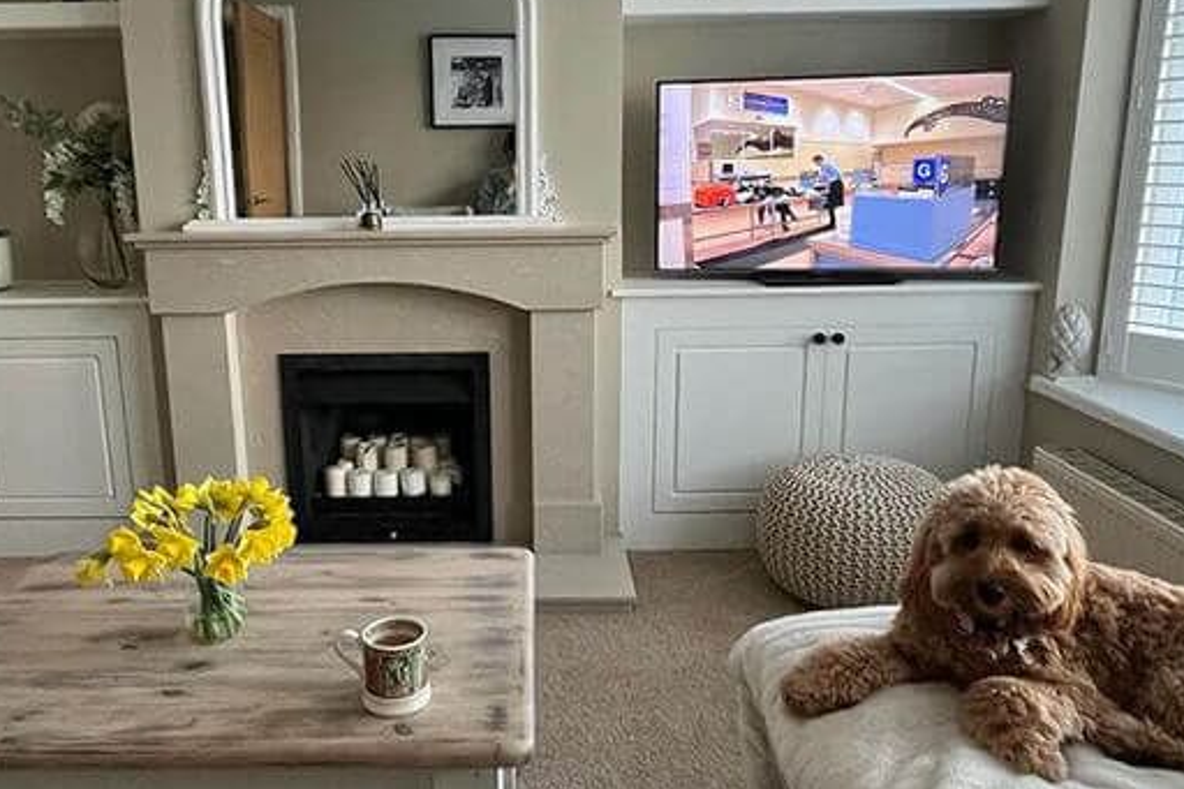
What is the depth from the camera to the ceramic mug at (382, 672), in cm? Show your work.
Opposite edges: (387, 615), (388, 718)
True span across the view ≈ 14.6 cm
Apparent span = √((388 - 387)² + (718 - 615)²) = 103 px
Focal length ≈ 880 px
Depth = focal length · true span / apparent span = 880 · 14.6 / 103 = 124.7 cm
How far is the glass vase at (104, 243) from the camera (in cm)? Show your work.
Opposite edges: (86, 199), (113, 288)
True span across the view ≈ 30.9 cm
Apparent span = √((113 - 86)² + (288 - 199)²) = 93 px
Depth = focal length · true span / apparent span = 880 · 30.9 / 93 = 292.4 cm
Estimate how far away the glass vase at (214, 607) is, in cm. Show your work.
Opposite edges: (210, 577), (210, 646)
True span across the view ≈ 11.1 cm
Apparent span = 646 - 577 = 69 px
Depth = focal length · true span / apparent span = 880 · 11.1 / 69 = 141.6 cm
